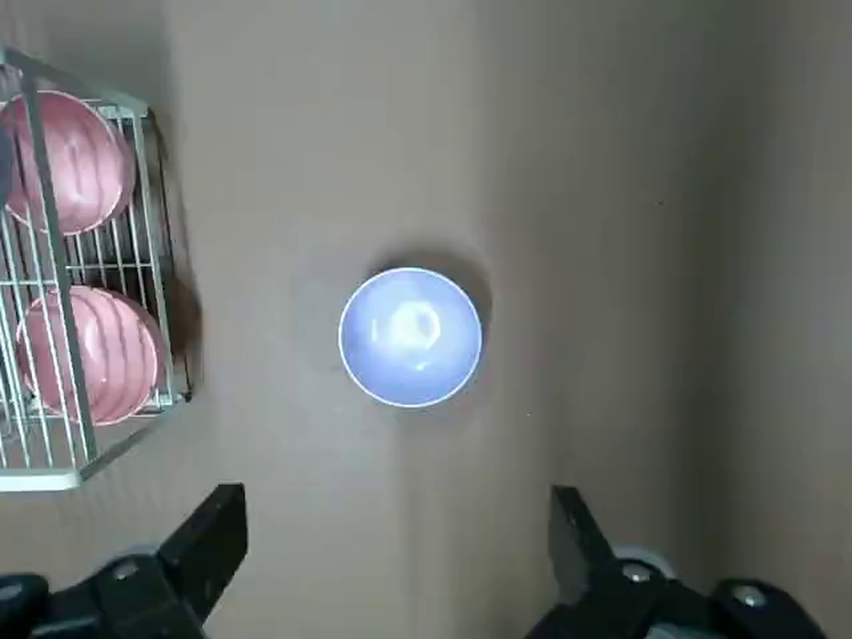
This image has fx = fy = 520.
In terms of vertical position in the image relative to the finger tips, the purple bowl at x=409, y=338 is further up.
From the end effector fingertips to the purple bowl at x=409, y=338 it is 37.6 centimeters.
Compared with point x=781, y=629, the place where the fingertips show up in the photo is higher.
